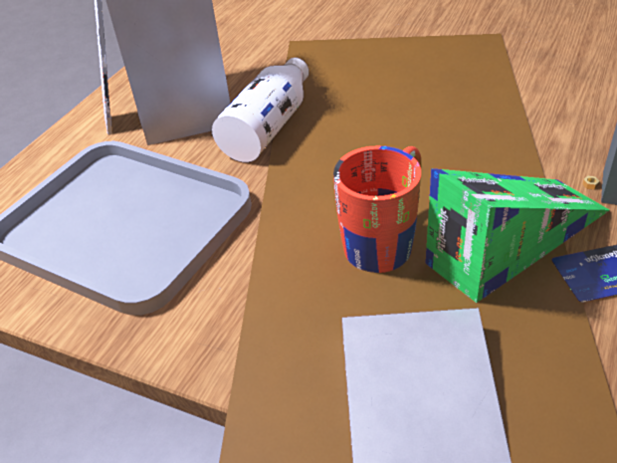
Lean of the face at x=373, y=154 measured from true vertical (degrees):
1
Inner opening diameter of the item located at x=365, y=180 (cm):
6
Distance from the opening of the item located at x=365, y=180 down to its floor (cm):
9
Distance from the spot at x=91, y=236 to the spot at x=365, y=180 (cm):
28
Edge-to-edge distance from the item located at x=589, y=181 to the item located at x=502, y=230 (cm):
1
